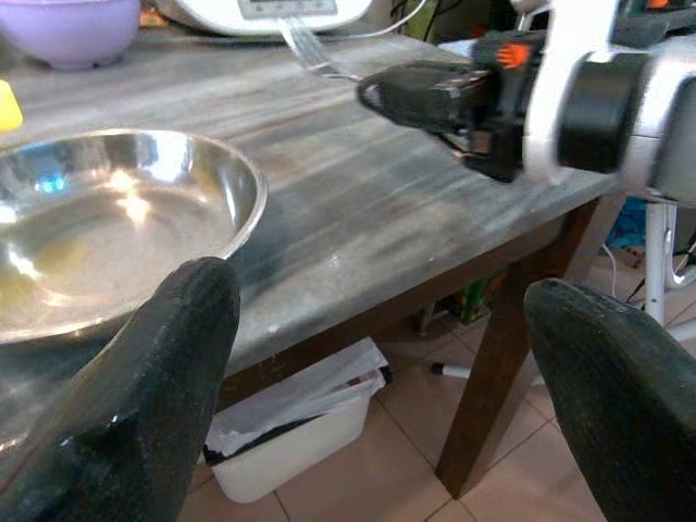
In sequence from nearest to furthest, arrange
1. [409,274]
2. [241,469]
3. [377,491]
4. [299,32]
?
[409,274]
[299,32]
[241,469]
[377,491]

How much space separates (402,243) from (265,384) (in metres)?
0.10

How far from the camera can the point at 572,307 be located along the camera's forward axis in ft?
0.28

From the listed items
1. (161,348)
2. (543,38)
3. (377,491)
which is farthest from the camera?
(377,491)

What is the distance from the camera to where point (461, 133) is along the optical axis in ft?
0.66

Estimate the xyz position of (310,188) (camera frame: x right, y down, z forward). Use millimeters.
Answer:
(-26, -42, 269)

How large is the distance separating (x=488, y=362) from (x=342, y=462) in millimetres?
436

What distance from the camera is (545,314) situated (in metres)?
0.09

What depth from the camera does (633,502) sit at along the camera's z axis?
6.7cm

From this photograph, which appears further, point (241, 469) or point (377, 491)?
point (377, 491)

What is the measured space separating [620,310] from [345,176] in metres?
0.22

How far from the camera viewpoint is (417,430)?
91.9 cm

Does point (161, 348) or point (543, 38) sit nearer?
point (161, 348)

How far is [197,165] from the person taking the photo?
0.24 meters

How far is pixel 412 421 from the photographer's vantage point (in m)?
0.93

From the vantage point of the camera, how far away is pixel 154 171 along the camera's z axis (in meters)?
0.24

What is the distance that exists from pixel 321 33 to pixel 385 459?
75.7cm

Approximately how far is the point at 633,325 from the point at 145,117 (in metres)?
0.37

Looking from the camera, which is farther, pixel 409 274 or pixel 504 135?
pixel 409 274

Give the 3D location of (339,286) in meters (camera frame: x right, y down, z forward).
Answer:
(-0.006, 0.013, 0.207)

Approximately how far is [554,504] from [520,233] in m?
0.78

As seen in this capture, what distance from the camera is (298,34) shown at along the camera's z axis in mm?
525

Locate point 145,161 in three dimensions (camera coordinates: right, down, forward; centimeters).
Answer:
(-11.4, -5.3, 24.3)
